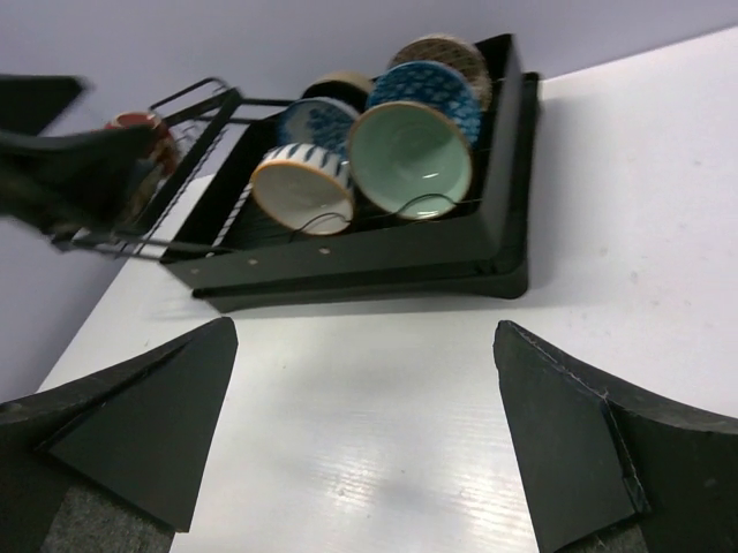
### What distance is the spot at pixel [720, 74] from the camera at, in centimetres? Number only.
45.2

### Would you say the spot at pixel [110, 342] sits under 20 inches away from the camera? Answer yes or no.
no

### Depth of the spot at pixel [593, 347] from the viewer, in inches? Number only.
13.7

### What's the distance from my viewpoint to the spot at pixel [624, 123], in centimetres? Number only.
47.3

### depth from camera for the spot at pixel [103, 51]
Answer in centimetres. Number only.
72.1

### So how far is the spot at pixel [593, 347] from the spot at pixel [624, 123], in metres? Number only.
0.266

